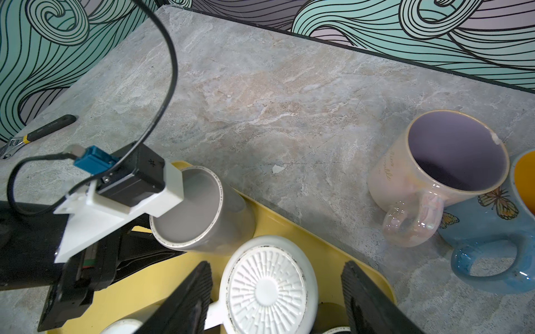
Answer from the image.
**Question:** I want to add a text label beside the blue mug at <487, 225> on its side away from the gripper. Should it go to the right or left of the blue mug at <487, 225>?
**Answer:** Right

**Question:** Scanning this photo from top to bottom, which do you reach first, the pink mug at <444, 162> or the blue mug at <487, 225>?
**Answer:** The pink mug

